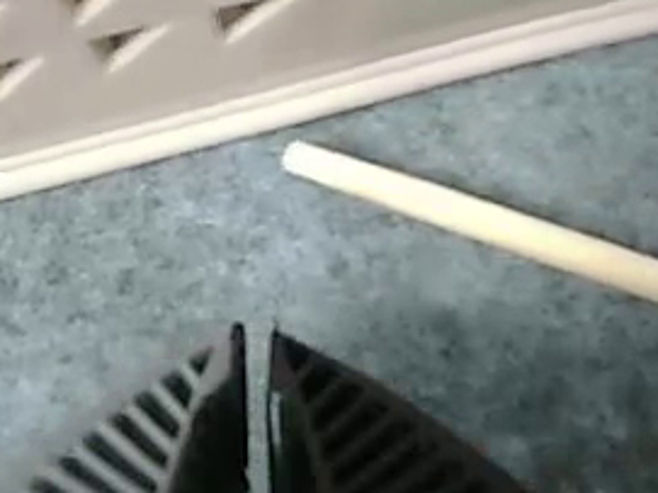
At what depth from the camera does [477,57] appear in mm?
169

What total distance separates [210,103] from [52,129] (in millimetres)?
24

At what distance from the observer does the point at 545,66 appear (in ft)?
0.55

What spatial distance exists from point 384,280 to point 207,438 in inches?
2.22

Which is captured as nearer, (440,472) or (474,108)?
(440,472)

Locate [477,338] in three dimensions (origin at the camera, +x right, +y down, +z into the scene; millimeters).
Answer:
(21, 13, 160)

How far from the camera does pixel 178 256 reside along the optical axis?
166 mm

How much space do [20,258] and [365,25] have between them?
63 millimetres

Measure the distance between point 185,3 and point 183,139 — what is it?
1.35 inches

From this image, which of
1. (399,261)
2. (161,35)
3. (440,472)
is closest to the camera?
(440,472)

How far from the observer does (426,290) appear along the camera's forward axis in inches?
6.39

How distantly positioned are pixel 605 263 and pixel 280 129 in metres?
0.05

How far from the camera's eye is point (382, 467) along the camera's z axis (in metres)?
0.10

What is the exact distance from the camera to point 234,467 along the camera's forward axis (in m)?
0.12

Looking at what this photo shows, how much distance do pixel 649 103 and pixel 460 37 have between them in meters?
0.03

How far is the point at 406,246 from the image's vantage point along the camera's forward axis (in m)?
0.16

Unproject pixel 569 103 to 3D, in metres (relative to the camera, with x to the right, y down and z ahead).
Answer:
(0.037, -0.022, 0.167)

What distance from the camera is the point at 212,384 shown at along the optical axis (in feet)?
0.39

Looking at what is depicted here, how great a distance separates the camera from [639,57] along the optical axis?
0.17 meters

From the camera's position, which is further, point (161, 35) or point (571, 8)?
point (571, 8)

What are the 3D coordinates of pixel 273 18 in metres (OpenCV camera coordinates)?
(-0.008, -0.031, 0.147)

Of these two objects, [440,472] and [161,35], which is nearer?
[440,472]

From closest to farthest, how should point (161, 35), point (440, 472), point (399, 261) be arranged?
point (440, 472) → point (161, 35) → point (399, 261)
